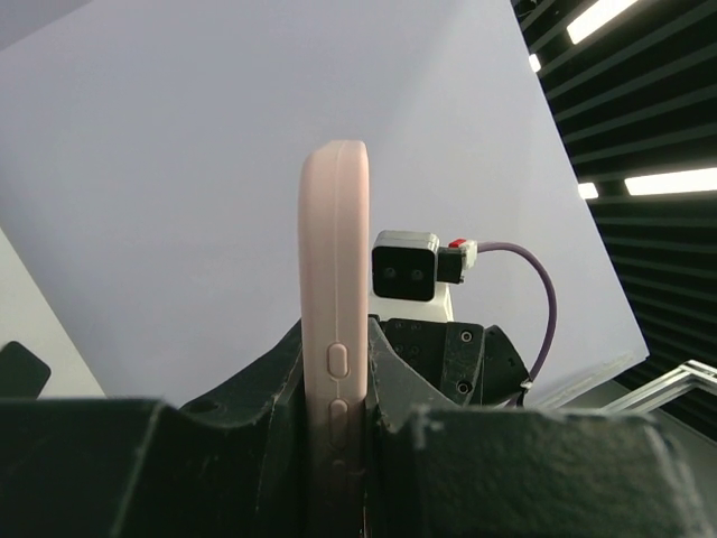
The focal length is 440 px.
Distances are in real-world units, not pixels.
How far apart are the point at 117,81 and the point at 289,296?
18.22 inches

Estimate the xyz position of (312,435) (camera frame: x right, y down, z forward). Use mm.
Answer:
(-9, 32, 86)

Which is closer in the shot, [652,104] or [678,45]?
[678,45]

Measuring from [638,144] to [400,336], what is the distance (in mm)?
2692

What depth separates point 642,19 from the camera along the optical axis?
1950 millimetres

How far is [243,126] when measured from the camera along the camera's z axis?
75.7 cm

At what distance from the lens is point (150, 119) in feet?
2.425

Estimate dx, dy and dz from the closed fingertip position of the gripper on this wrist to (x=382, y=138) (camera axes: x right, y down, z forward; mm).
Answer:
(52, -260, 639)

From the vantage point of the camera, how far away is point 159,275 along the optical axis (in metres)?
0.768

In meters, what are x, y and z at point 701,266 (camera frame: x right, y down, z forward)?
(1.942, -0.045, 2.444)

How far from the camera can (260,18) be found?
29.05 inches

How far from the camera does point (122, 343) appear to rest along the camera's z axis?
2.533 ft

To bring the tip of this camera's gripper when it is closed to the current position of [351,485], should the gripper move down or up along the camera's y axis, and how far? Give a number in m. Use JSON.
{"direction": "down", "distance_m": 0.025}

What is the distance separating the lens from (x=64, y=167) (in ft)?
2.411

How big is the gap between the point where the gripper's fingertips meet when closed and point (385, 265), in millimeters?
146

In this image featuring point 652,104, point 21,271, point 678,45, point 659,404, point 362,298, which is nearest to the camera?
point 362,298

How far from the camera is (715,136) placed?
77.15 inches

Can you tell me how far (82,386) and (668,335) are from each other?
138.58 inches

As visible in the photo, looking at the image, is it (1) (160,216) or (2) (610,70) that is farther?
(2) (610,70)

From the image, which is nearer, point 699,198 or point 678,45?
point 678,45

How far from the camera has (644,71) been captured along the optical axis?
2090 mm

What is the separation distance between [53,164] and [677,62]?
236.4cm

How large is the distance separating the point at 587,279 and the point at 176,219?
784 millimetres

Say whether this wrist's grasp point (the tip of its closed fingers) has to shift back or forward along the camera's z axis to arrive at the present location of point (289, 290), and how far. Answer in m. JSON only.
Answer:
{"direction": "forward", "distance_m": 0.649}

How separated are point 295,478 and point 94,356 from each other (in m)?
0.824

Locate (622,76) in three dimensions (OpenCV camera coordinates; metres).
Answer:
(1.362, -1.009, 2.227)

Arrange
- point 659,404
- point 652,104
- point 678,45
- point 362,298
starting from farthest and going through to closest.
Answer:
1. point 652,104
2. point 678,45
3. point 659,404
4. point 362,298
